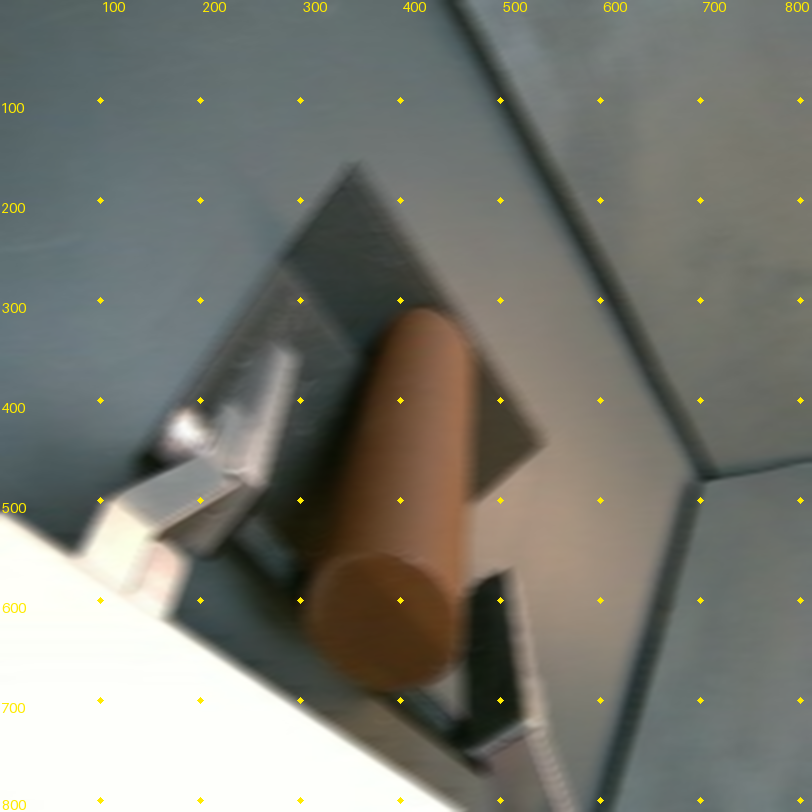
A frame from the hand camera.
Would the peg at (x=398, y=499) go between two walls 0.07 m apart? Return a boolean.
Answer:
true
